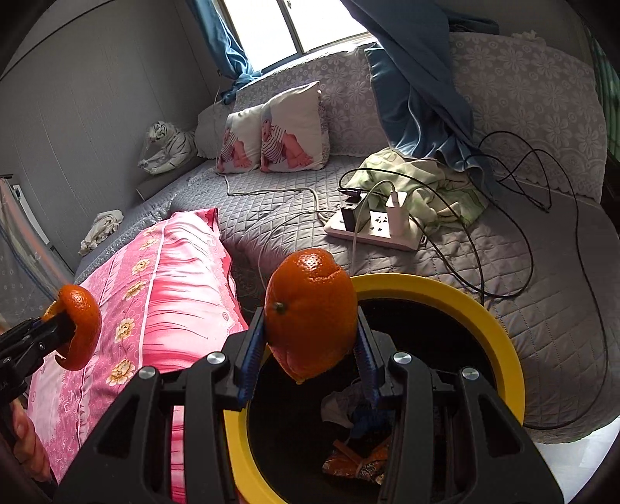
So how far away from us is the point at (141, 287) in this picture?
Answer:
32.4 centimetres.
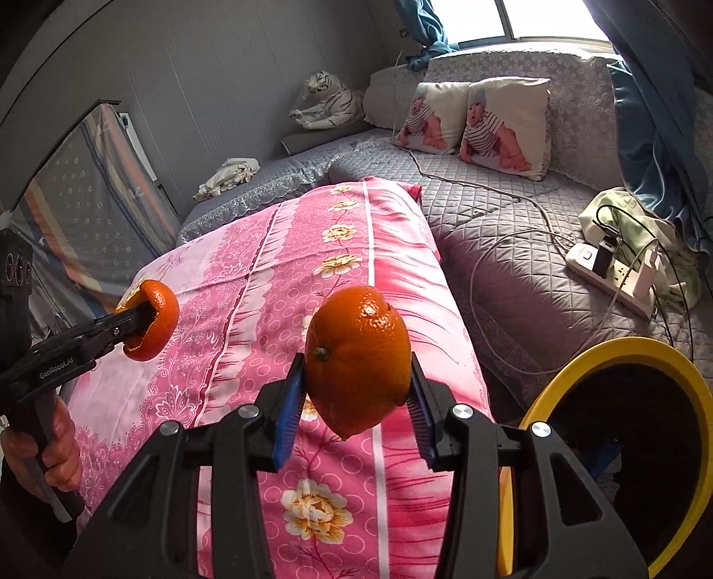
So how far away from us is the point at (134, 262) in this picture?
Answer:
158.4 centimetres.
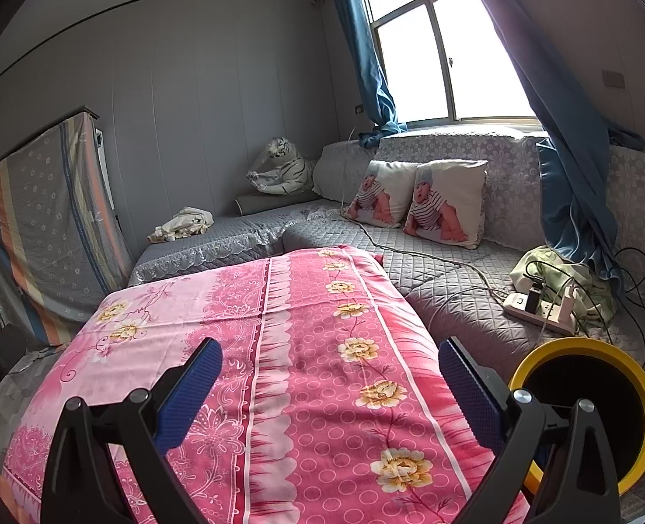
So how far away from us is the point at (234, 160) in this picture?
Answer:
220.2 centimetres.
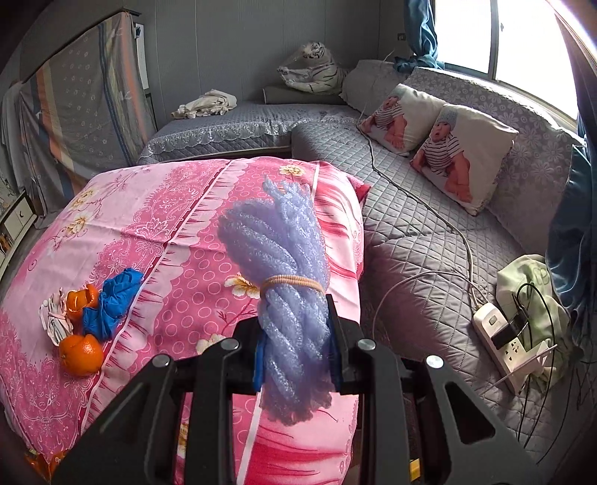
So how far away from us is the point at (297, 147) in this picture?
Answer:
108.7 centimetres.
